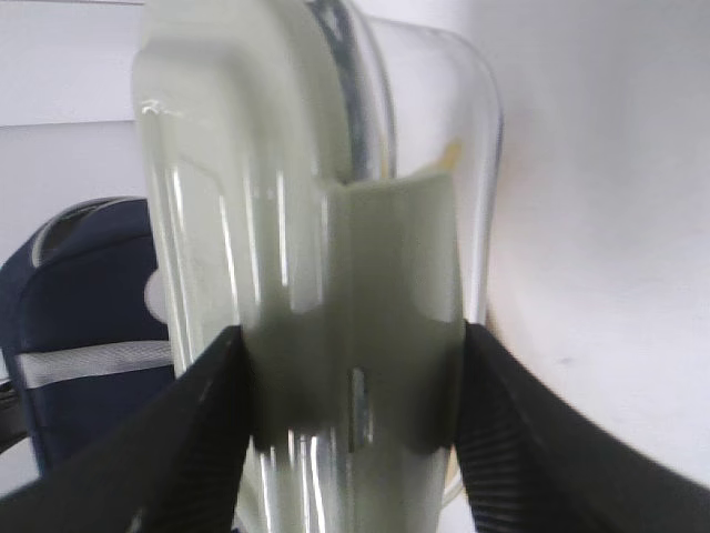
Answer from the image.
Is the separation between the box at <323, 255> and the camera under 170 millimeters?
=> Yes.
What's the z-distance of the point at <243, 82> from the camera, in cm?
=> 9.8 centimeters, roughly.
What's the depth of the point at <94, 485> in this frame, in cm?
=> That's 6.5 centimeters.
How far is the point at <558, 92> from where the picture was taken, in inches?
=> Approximately 7.4 inches.
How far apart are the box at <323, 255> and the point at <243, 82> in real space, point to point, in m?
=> Around 0.035 meters.
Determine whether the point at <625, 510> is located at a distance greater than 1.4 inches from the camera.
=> Yes.
